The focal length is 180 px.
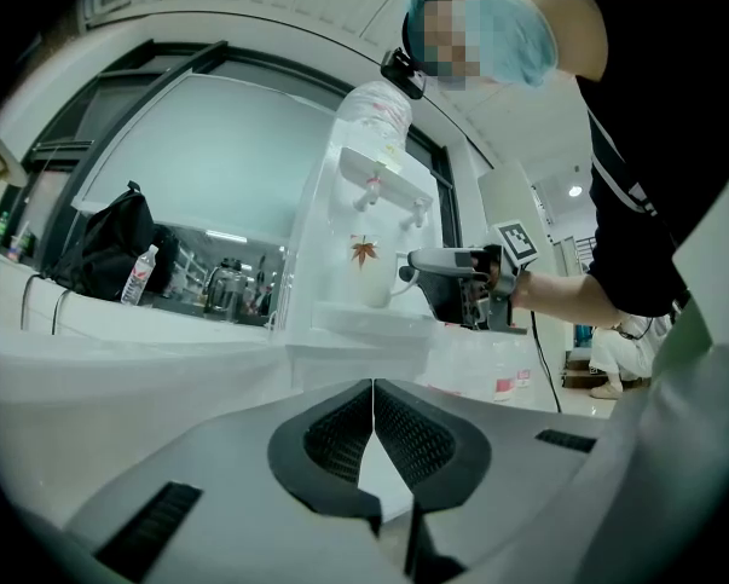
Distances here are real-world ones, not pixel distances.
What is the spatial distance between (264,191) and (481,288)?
1.067 metres

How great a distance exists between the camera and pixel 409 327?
0.285 m

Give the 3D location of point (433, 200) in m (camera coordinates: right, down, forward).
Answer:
(0.170, -0.229, 0.408)

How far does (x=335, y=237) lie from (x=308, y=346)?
17.5cm

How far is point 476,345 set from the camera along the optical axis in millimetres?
588

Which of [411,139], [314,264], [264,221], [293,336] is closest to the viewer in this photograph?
[293,336]

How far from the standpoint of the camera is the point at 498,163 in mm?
2016

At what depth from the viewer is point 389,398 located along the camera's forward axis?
0.091 metres

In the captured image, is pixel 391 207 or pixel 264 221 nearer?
pixel 391 207

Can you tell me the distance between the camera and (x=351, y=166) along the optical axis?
32.4 cm

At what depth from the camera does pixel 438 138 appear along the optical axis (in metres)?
1.719

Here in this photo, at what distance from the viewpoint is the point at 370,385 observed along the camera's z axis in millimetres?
100

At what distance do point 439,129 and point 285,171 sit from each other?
1.924m

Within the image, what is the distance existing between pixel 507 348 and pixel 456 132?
2385 mm

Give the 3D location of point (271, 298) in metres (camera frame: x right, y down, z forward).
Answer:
(-0.449, 0.030, 0.830)

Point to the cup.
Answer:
[368,273]

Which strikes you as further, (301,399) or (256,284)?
(256,284)

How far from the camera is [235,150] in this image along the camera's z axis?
75.2 centimetres
